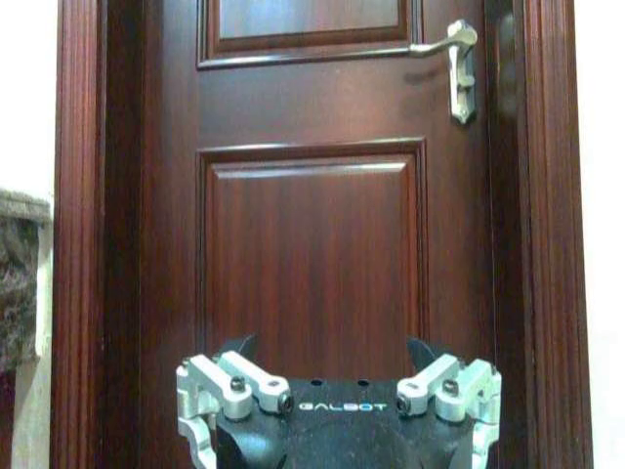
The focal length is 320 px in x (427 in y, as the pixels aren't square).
The distance from the camera to the spot at (x=92, y=365) is 51.4 centimeters.
In this image, the depth of the dark wooden door @ (x=312, y=244) is roughly 60.2 centimeters.
The spot at (x=256, y=218) has a depth from the camera of 61.3 centimeters.
As the crow flies, the spot at (x=341, y=367) to the dark wooden door @ (x=312, y=244) is 18.0 centimeters.
The depth of the spot at (x=339, y=55) is 61.3 centimeters.
